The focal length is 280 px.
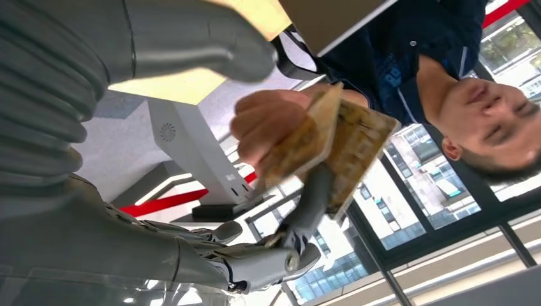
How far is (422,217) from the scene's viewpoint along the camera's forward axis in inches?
107.61

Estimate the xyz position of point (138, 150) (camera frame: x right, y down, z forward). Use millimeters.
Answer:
(-1147, -49, 2382)

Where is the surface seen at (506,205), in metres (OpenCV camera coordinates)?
(2.028, 0.423, 2.334)

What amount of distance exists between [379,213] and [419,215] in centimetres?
38.3

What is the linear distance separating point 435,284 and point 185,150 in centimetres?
272.2

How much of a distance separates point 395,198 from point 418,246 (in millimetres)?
507

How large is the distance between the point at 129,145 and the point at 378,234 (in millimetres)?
2583

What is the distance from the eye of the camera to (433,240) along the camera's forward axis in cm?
255.2

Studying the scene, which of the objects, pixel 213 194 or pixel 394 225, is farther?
pixel 394 225

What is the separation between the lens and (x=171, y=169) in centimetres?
289.5

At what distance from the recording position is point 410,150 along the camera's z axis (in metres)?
2.80

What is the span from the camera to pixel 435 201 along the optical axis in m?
2.69

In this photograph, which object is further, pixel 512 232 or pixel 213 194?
pixel 512 232

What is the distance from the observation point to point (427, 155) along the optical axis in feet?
8.99

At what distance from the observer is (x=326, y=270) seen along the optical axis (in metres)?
3.40

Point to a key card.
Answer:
(360, 144)

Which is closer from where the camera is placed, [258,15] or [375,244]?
[258,15]

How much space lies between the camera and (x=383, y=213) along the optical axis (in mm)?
2920
